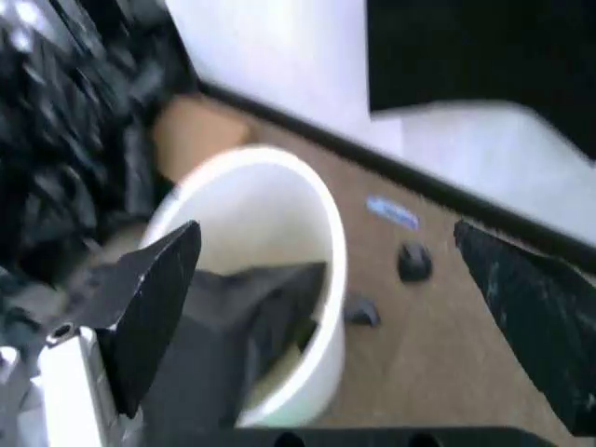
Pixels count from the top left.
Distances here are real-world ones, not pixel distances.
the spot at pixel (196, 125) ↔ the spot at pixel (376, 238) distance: 0.53 metres.
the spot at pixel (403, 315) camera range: 0.55 metres.
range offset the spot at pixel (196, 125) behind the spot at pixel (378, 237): 0.19 metres.
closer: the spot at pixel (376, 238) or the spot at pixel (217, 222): The spot at pixel (217, 222).
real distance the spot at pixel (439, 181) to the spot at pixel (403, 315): 0.21 metres.
